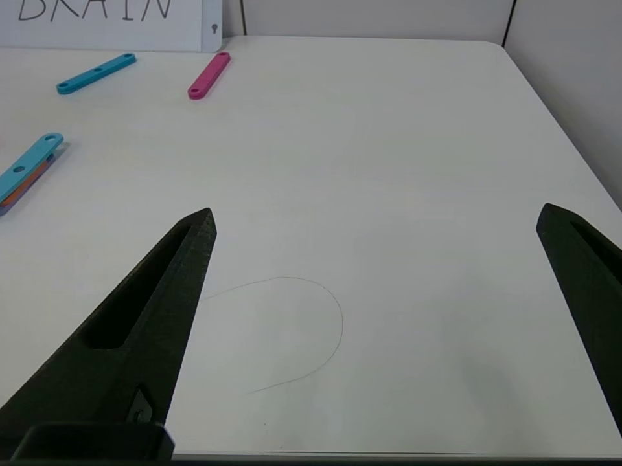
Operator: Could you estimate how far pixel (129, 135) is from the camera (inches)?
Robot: 17.4 inches
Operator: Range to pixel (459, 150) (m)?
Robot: 0.405 metres
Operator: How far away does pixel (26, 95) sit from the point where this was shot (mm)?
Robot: 515 millimetres
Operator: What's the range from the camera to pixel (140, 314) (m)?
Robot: 0.093 metres
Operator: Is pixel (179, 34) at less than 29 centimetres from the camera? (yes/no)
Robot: no
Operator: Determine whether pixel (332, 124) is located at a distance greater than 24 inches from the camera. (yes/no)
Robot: no
